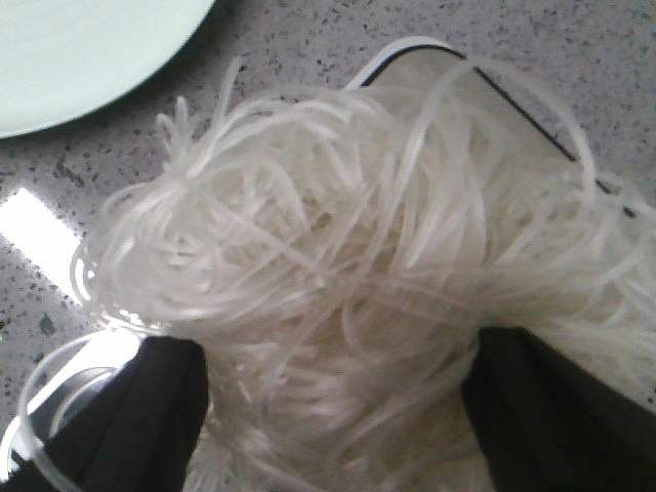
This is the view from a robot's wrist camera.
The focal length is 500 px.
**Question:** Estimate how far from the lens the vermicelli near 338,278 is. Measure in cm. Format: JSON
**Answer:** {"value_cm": 11.2}

